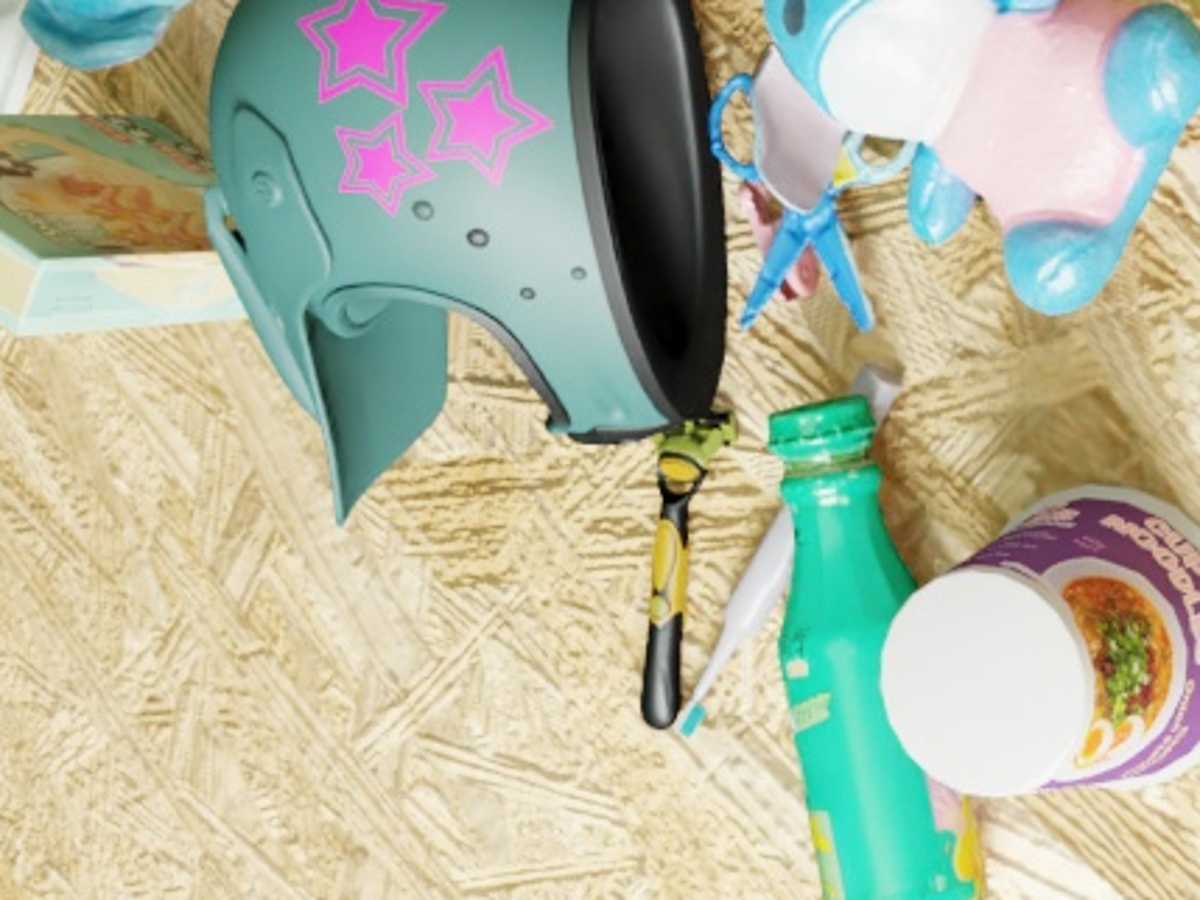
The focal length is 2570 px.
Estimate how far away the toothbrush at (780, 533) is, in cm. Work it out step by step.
Edge pixels: (889, 365), (678, 732)
True span parallel to the image plane: about 18.1 cm
Span in pixels = sqrt((889 - 678)^2 + (732 - 365)^2) = 423 px
Depth = focal length * true span / span in pixels = 2570 * 18.1 / 423 = 110.0 cm
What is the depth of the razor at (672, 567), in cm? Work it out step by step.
Edge pixels: (708, 413), (652, 729)
True span parallel to the image plane: about 14.0 cm
Span in pixels = sqrt((708 - 652)^2 + (729 - 413)^2) = 321 px
Depth = focal length * true span / span in pixels = 2570 * 14.0 / 321 = 112.1 cm
